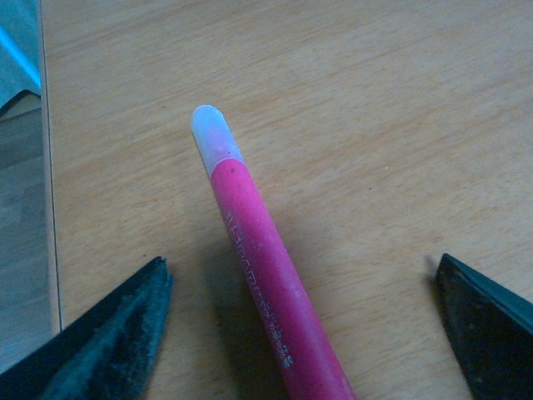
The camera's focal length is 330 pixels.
(1) what correction lines the end effector up with the pink marker at (259, 259)? horizontal and vertical
[cm] Leave out the unit. Count right and up as positive.
Solution: -1, 0
(2) Find the depth of the pink marker at (259, 259). [cm] Leave out the unit.
Solution: 10
